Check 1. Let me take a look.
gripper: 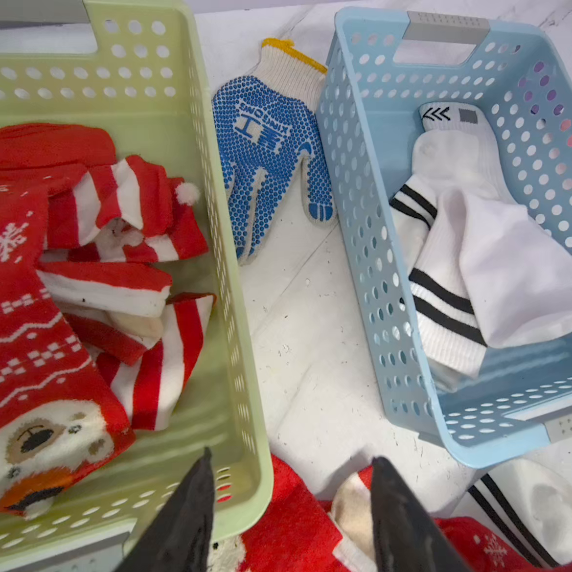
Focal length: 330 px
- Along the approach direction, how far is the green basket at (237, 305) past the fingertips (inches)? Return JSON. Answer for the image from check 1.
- {"estimate_in": 3.4}
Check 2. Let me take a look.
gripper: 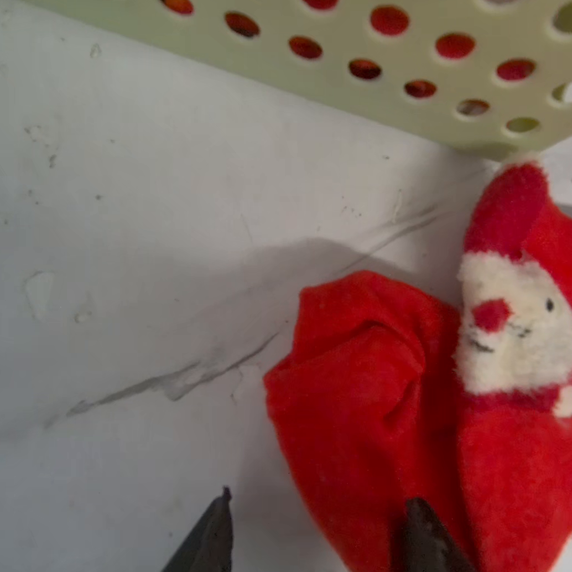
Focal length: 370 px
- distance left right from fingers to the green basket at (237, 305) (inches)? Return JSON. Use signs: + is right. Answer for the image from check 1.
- {"right_in": -1.2}
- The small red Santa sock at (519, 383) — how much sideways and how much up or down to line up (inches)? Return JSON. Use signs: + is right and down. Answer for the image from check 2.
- {"right_in": 1.9, "down_in": -1.1}
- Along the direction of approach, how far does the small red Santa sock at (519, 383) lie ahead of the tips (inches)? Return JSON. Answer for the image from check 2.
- {"estimate_in": 0.5}
